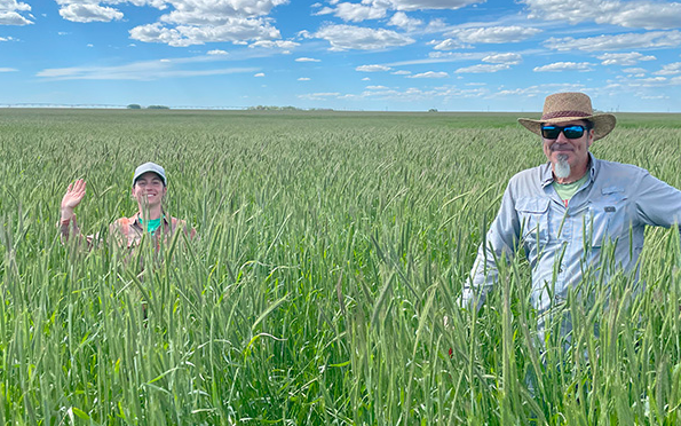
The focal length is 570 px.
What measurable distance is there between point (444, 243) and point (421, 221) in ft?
0.66

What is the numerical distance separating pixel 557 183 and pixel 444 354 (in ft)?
6.59

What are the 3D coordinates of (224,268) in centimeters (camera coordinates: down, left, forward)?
(21, 44, 212)

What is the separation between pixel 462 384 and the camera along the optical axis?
5.21ft

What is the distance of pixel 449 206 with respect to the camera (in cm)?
384

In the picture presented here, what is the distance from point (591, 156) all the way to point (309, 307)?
5.53 ft

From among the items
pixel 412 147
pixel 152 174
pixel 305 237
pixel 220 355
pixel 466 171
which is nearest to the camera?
pixel 220 355

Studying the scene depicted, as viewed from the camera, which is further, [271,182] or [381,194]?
[271,182]

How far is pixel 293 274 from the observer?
2599mm

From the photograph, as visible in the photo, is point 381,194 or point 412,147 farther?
point 412,147

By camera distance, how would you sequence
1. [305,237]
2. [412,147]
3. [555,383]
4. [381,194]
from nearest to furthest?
[555,383] < [305,237] < [381,194] < [412,147]

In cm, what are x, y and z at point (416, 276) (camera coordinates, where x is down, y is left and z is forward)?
(15, -17, 131)

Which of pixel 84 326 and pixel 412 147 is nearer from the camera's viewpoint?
pixel 84 326

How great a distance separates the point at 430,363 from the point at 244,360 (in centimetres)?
63

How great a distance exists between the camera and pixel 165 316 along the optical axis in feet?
4.92

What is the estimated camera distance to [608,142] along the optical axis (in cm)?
1312

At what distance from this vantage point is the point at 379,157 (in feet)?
28.9

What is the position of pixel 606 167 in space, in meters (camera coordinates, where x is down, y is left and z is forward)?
(-0.23, -1.32, 2.90)

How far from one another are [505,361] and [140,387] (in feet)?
2.90

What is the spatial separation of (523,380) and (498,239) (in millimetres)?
1471

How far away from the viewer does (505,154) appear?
31.8ft

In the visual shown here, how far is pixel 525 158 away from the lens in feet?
29.0

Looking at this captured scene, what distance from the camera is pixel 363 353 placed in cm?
127
